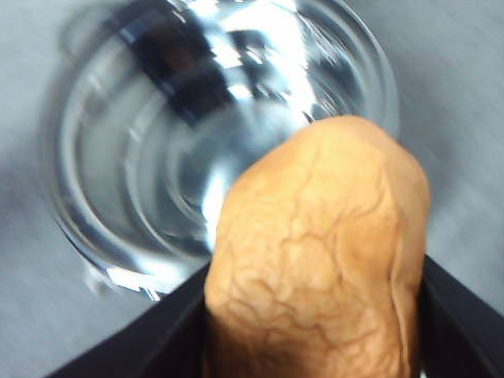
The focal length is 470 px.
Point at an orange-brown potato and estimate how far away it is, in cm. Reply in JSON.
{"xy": [321, 264], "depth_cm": 8.9}
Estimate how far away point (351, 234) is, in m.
0.09
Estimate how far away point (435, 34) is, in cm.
47.7
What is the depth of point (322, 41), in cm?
34.5
